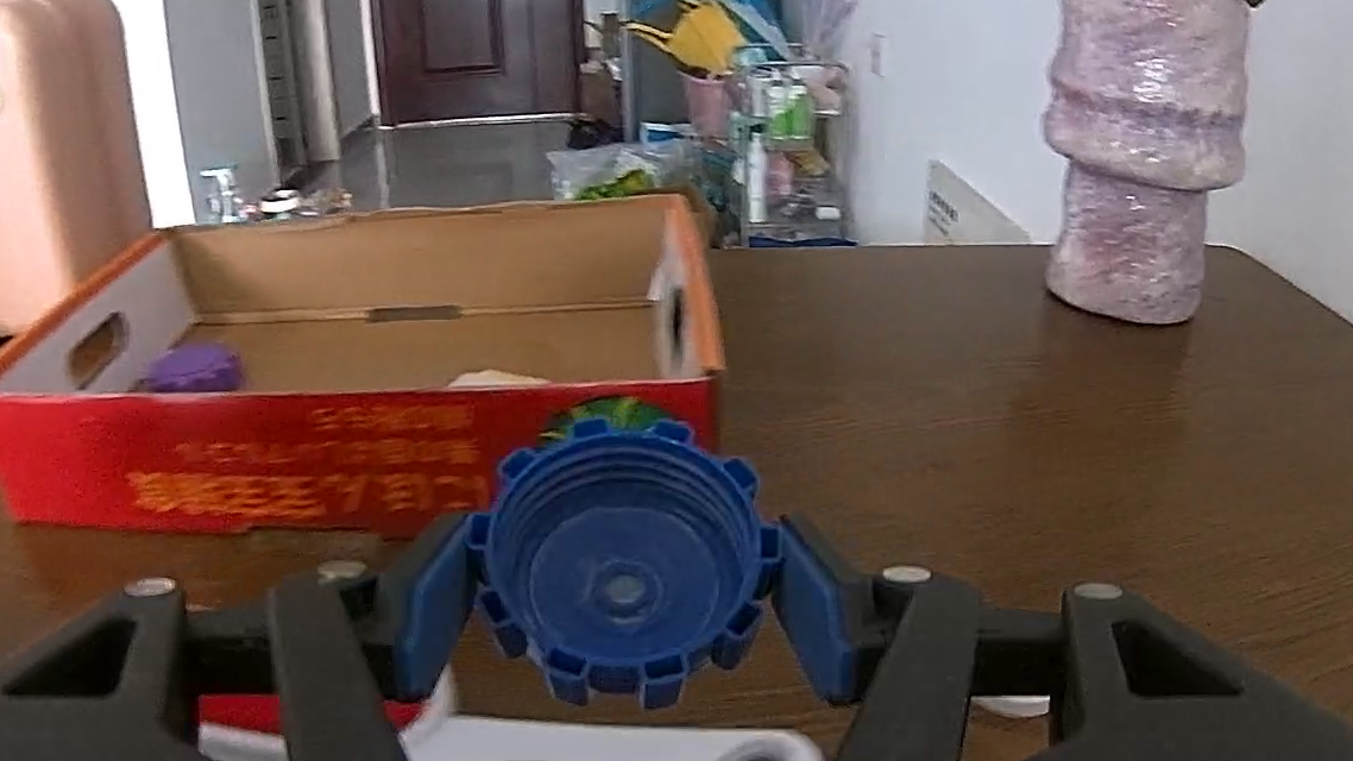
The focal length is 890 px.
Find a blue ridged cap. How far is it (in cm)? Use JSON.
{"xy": [624, 553], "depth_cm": 14.0}
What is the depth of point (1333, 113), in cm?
48.9
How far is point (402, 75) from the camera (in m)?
4.62
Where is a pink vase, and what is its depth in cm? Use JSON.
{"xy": [1153, 54], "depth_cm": 41.8}
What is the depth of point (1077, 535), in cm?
31.8
